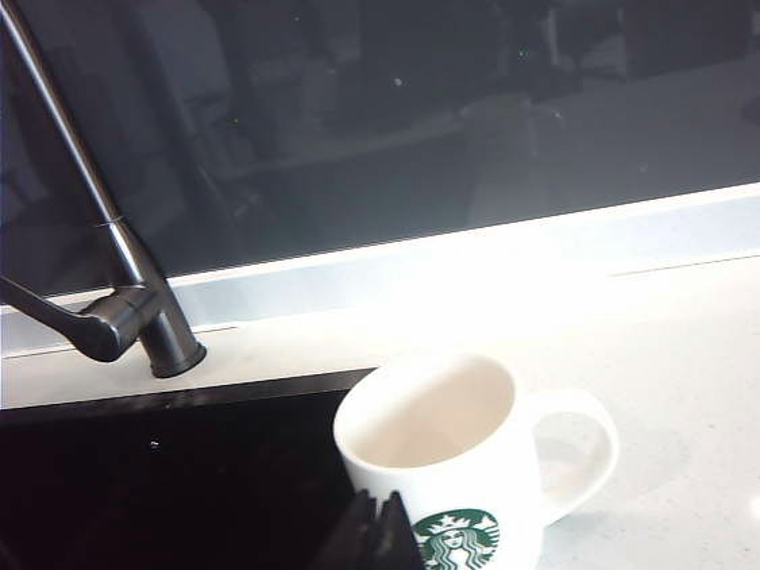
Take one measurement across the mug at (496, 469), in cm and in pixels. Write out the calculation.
Real size ~ 10.2 cm
Edges: (411, 356), (542, 531)
Size in pixels = sqrt((542 - 411)**2 + (531 - 356)**2) = 219 px
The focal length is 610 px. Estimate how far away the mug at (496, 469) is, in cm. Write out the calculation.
Depth = focal length * real size / size in pixels = 610 * 10.2 / 219 = 28.4 cm
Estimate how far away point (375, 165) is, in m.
0.52
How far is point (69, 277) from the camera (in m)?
0.61
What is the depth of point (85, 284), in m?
0.61
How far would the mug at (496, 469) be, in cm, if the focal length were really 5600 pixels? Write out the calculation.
Depth = focal length * real size / size in pixels = 5600 * 10.2 / 219 = 260.8 cm
